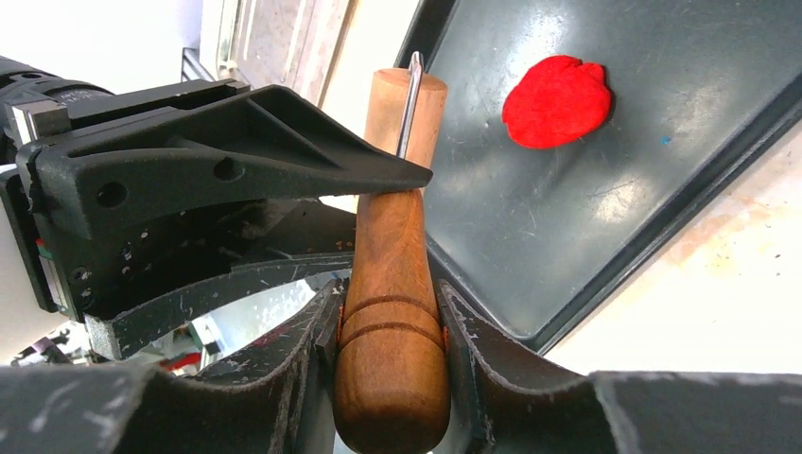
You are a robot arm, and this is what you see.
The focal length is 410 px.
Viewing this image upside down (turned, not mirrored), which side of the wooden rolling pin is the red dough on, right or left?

left

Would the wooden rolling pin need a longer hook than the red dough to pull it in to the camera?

no

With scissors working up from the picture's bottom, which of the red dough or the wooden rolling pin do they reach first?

the wooden rolling pin

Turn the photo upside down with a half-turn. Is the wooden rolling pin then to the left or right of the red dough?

right

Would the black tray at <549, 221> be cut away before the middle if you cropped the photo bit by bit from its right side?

yes

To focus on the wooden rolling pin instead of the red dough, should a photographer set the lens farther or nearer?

nearer

